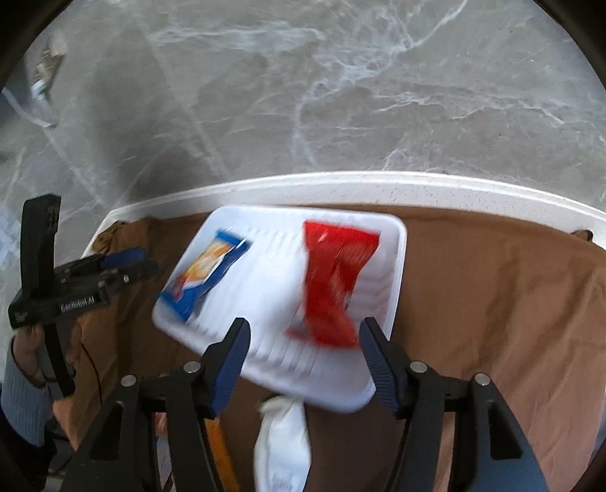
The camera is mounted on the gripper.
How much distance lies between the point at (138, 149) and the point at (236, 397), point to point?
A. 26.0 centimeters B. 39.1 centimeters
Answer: B. 39.1 centimeters
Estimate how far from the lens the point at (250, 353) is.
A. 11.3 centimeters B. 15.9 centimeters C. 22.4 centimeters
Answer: C. 22.4 centimeters
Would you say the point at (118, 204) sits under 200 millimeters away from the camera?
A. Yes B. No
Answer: B. No
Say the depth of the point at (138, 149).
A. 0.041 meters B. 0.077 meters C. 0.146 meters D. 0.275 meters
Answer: D. 0.275 meters
